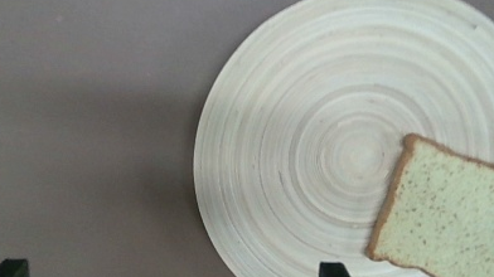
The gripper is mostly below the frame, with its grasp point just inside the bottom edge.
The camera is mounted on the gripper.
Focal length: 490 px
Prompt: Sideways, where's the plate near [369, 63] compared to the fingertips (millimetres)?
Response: 147 millimetres to the right, more or less.

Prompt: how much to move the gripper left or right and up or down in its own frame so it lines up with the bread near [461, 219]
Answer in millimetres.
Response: Move the gripper 221 millimetres to the right and 68 millimetres down.

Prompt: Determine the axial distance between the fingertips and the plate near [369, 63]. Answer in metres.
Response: About 0.254 metres.

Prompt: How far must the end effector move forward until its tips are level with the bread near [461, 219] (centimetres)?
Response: The bread near [461, 219] is 23.2 centimetres ahead.

